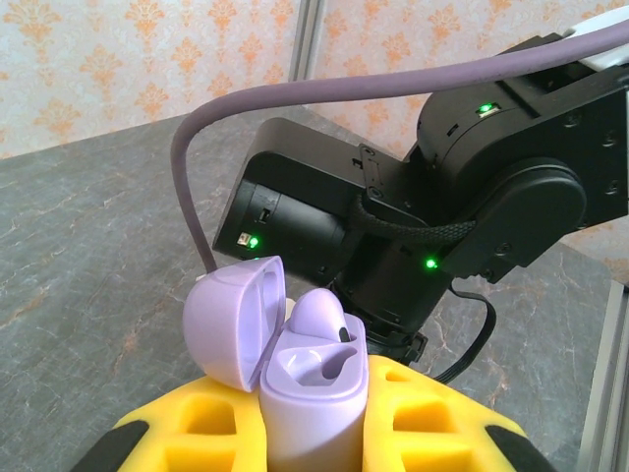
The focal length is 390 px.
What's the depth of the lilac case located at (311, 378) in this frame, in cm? It's about 8 centimeters away.
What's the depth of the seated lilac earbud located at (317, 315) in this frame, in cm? It's about 9 centimeters away.
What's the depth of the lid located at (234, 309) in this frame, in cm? It's about 7 centimeters away.
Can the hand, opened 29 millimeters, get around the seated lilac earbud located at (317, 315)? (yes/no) yes
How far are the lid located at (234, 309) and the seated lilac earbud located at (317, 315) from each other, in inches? I'd say 1 inch.
